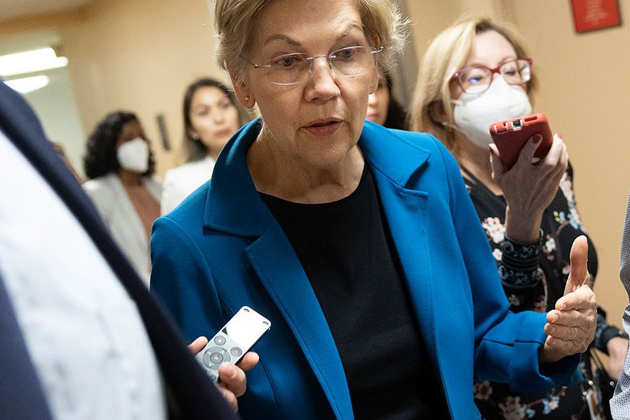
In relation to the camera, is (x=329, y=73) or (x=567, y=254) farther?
(x=567, y=254)

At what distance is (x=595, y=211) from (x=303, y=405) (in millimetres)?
2810

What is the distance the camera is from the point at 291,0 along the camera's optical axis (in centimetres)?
176

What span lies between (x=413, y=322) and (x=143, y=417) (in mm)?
950

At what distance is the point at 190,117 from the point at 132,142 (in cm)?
51

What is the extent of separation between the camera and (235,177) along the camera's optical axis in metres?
1.78

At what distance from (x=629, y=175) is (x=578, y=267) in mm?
2393

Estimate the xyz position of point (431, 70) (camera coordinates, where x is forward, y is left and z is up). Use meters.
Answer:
(2.94, -0.33, 0.39)

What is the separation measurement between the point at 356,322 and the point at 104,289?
0.91m

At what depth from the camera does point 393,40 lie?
1.91m

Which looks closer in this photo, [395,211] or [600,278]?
[395,211]

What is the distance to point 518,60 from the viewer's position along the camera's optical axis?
2.92 m

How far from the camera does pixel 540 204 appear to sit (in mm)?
2147

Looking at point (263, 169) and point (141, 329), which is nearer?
point (141, 329)

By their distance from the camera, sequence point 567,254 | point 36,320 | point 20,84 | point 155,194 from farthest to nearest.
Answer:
point 20,84 > point 155,194 > point 567,254 > point 36,320

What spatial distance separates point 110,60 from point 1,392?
35.6 feet

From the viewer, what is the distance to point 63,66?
39.6 feet

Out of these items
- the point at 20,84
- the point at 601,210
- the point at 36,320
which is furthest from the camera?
the point at 20,84

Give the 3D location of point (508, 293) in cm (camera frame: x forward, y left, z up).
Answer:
(224, -42, -18)

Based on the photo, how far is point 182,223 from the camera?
174cm

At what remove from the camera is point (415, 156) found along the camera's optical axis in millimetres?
1897

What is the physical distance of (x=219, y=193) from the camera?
5.77 ft

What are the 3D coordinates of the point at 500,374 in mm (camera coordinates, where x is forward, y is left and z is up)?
(1806, -324, -287)
